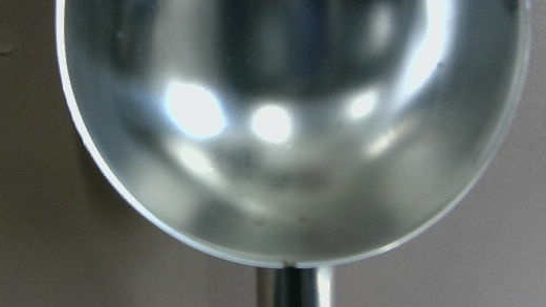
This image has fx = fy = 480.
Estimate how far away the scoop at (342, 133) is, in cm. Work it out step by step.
Real size ≈ 11.3 cm
Opposite edges: (80, 133), (504, 133)
Size in pixels = 504 − 80 = 424 px
Distance from the camera = focal length × real size / size in pixels = 480 × 11.3 / 424 = 12.8 cm
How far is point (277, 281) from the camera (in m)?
0.118
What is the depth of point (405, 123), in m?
0.130
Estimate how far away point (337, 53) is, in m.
0.128
